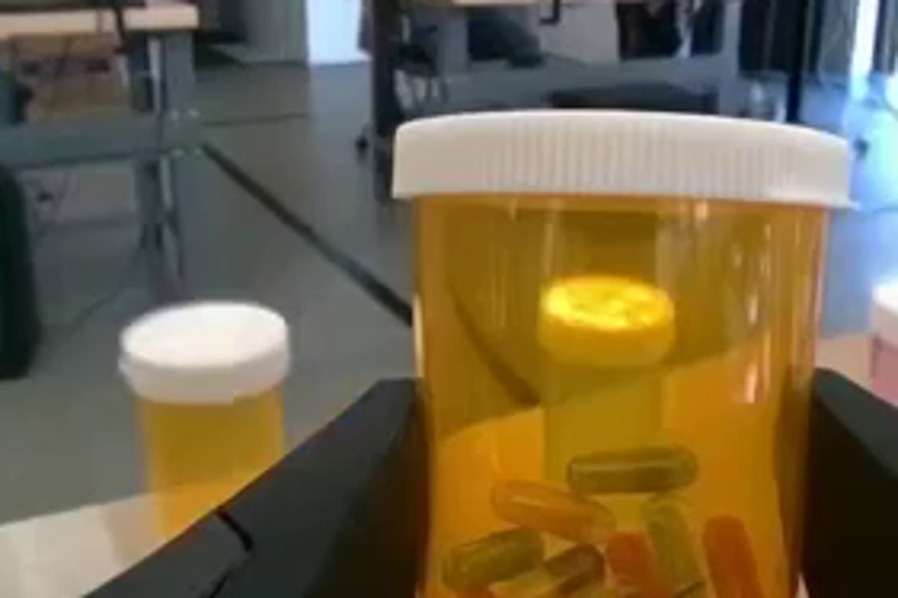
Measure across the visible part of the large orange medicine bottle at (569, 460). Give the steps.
Physical span: about 3.4 cm
Edge pixels: (429, 460), (800, 460)
Span in the image = 800 - 429 = 371 px
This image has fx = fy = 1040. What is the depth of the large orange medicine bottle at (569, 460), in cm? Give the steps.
Distance = focal length * physical span / span in the image = 1040 * 3.4 / 371 = 9.5 cm
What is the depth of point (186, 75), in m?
2.842
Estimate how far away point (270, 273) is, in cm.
307.7
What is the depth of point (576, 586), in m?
0.089
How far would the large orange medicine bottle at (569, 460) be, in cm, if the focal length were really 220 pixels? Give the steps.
Distance = focal length * physical span / span in the image = 220 * 3.4 / 371 = 2.0 cm
